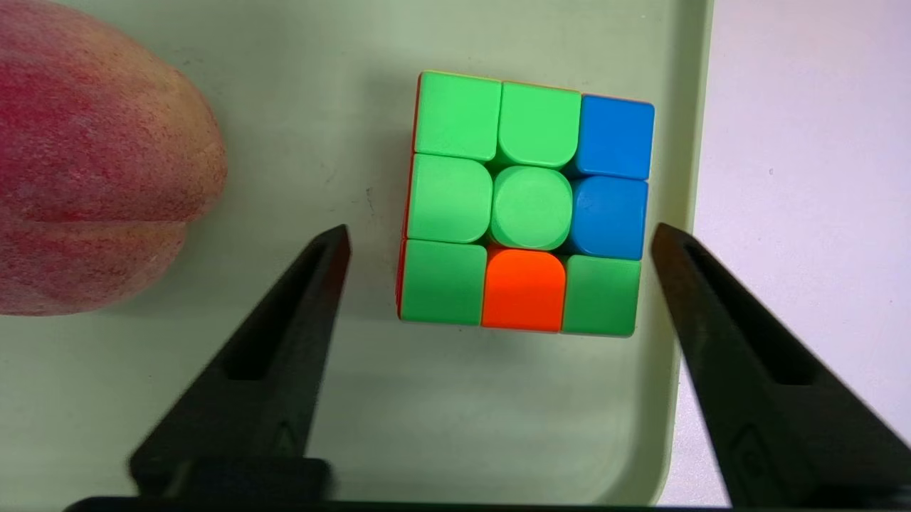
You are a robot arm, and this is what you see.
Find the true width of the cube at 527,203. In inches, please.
0.7
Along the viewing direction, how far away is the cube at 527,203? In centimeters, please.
10.3
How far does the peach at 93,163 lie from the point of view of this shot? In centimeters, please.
8.6
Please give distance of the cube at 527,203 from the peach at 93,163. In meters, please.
0.085
